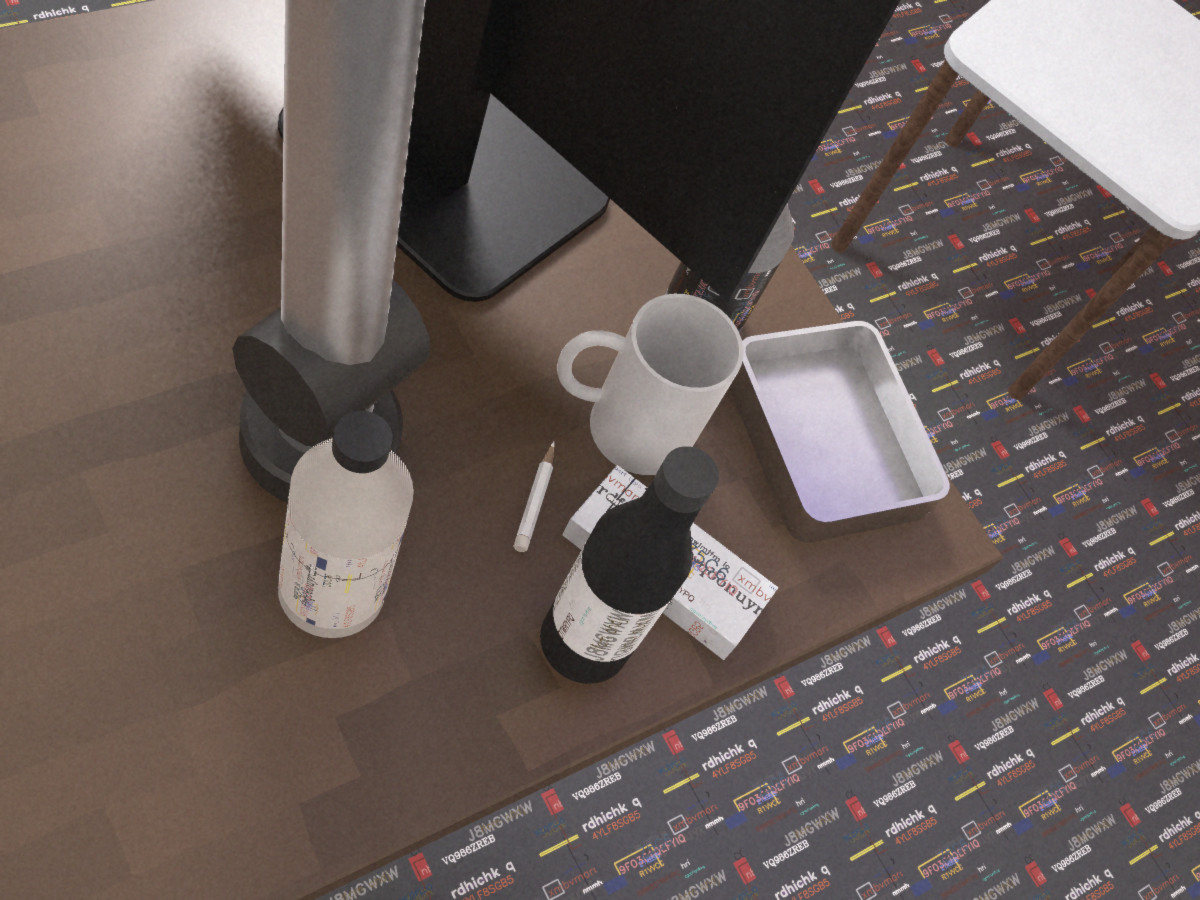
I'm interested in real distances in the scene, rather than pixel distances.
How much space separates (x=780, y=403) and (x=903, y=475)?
105 mm

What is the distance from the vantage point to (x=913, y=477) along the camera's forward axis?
103.7 centimetres

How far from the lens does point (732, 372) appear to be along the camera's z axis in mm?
904

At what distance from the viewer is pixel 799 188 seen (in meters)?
2.406

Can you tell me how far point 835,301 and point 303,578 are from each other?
162.4 cm

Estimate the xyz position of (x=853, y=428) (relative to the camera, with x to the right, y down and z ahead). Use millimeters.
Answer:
(189, -16, 1045)

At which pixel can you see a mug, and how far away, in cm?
(646, 400), 91.0 cm

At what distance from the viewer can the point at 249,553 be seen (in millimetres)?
884

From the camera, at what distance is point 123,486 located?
88.5 centimetres

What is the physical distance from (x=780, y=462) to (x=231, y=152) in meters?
0.461

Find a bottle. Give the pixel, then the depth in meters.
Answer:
(628, 571), 0.770 meters

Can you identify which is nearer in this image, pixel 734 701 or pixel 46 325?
pixel 46 325

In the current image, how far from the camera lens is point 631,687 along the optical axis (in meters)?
0.903

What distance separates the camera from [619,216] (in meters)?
1.095

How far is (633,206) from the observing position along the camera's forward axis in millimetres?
950

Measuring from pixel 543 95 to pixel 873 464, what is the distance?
0.357m

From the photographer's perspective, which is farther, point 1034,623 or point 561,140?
point 1034,623

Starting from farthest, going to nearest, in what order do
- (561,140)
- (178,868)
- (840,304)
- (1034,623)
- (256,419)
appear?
(840,304) → (1034,623) → (561,140) → (256,419) → (178,868)

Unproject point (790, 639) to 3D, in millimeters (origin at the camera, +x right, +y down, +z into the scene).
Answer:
(129, 128, 948)
